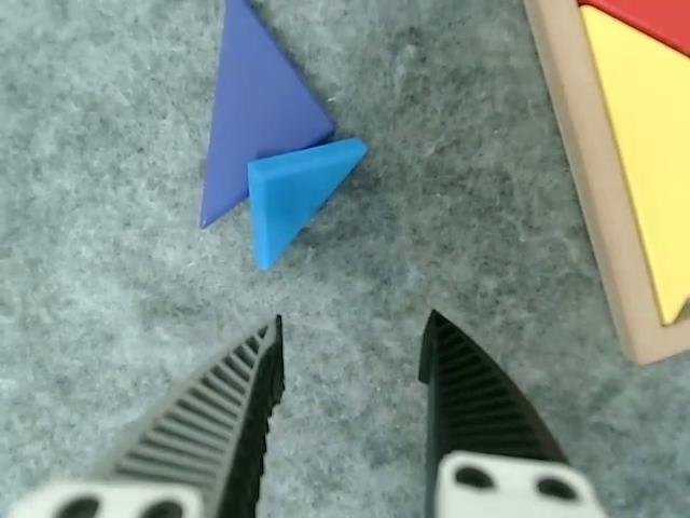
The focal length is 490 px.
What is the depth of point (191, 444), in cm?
8.5
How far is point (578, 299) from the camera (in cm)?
15.7
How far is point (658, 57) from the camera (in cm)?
13.6
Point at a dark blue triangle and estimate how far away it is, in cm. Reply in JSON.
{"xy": [253, 119], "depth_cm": 13.8}
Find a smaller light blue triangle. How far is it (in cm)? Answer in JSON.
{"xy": [292, 194], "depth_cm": 13.7}
